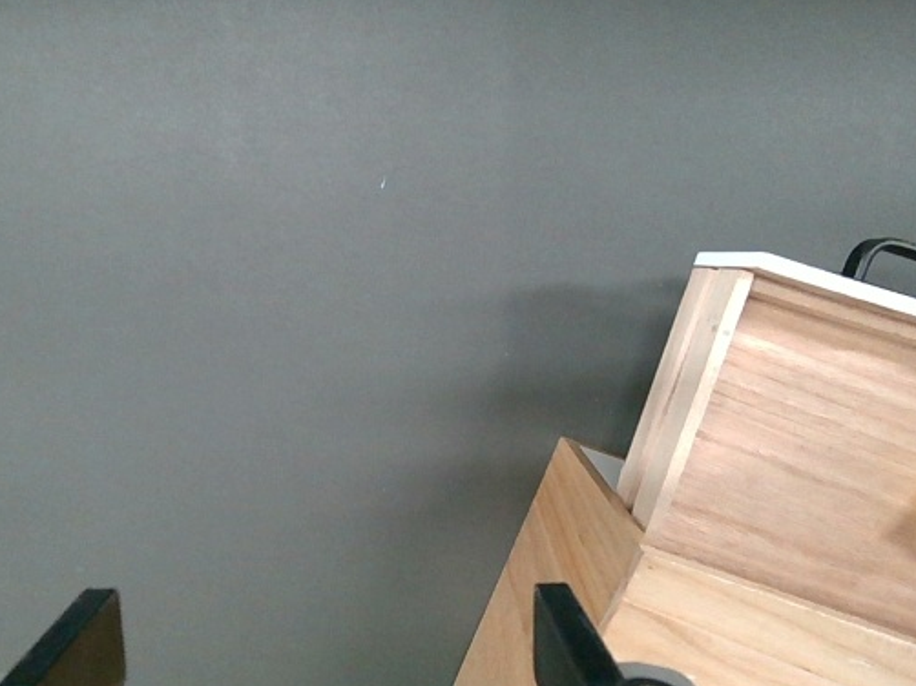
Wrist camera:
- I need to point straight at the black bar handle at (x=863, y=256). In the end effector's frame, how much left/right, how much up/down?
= right: 0.294 m, up: 0.104 m
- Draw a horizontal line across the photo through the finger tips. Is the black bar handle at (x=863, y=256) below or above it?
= above
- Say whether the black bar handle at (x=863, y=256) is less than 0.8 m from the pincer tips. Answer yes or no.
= yes
